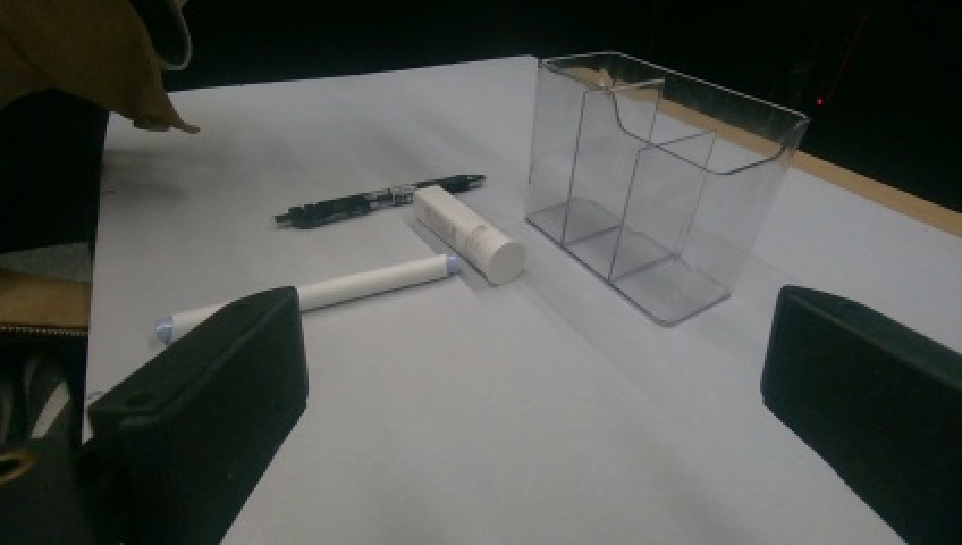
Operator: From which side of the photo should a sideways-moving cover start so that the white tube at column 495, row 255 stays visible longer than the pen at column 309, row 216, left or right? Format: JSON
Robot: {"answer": "left"}
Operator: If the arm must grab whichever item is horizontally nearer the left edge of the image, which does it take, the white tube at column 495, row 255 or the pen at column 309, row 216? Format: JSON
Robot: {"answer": "the pen"}
